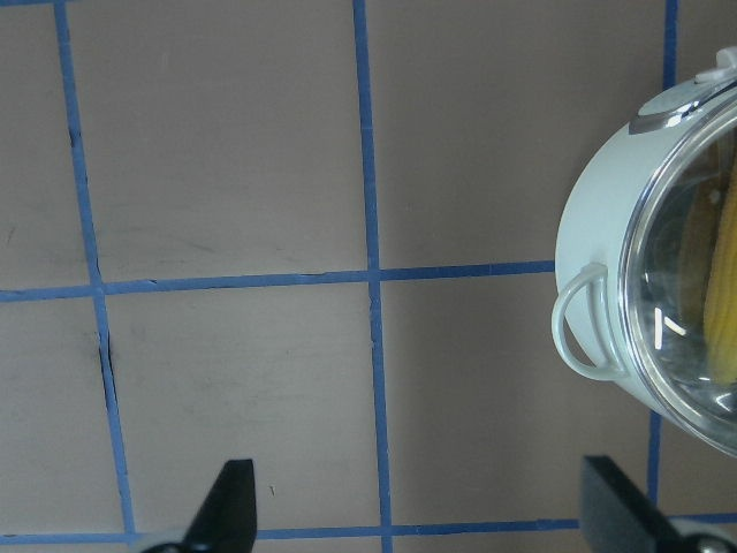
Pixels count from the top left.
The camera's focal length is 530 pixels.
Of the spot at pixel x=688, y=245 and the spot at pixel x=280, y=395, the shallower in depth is the spot at pixel x=688, y=245.
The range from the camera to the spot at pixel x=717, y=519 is 47.9 cm.
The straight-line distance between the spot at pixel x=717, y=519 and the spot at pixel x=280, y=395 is 41.0 cm.
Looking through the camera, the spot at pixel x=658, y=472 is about 47.2 cm away.
